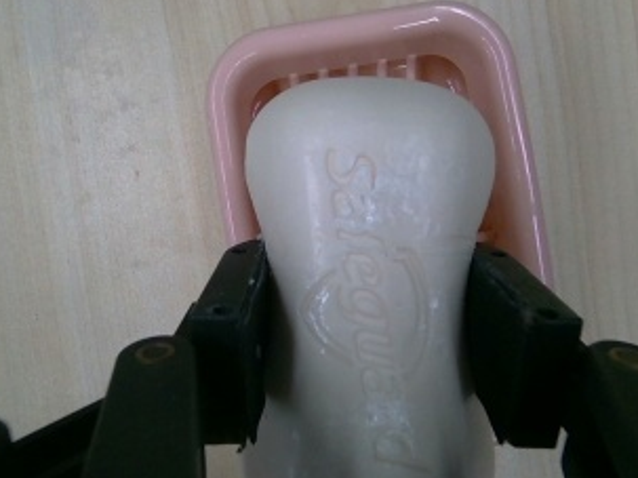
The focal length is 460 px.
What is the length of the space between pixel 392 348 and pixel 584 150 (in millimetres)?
125

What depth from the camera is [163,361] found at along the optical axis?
6.4cm

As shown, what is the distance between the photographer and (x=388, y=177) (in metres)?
0.073

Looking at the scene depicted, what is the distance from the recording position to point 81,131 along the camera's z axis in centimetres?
15.1

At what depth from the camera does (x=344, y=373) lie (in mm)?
70

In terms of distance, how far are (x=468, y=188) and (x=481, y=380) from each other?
3.3cm

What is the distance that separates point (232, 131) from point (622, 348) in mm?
97

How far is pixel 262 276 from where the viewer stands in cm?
8.2

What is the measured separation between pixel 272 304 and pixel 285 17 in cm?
11.0

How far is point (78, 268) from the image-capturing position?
0.152 meters

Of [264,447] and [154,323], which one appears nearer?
[264,447]

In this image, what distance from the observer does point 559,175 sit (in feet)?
0.510

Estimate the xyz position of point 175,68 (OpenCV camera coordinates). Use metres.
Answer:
(-0.047, -0.057, 0.151)

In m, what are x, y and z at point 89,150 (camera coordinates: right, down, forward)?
(-0.076, -0.029, 0.151)

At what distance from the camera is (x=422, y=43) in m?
0.126

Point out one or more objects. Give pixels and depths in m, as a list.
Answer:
- white embossed soap bar (367, 249): 0.073 m
- pink slatted plastic soap dish (234, 83): 0.119 m

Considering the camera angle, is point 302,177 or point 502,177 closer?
point 302,177

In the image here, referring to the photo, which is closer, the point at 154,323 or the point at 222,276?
the point at 222,276
